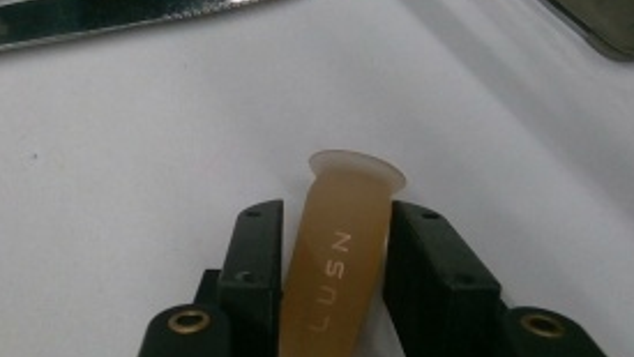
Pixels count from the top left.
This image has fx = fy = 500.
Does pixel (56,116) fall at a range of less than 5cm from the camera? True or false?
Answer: false
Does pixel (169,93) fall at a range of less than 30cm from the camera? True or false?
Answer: true
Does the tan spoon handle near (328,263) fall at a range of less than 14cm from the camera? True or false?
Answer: true
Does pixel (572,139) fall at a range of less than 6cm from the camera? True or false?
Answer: false
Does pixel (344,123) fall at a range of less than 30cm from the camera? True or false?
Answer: true
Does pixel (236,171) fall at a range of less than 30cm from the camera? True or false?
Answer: true
